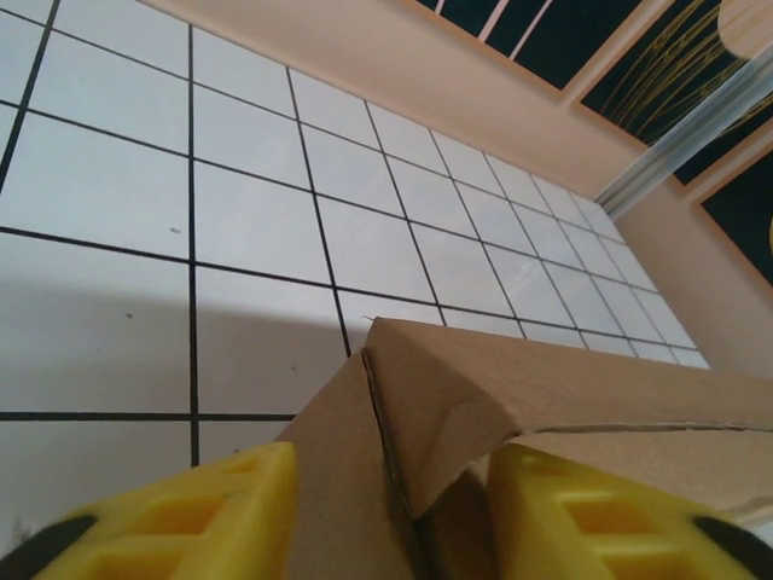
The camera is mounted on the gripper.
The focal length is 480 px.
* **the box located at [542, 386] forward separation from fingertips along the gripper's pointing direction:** 1.3 centimeters.
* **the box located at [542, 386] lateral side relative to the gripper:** Right.
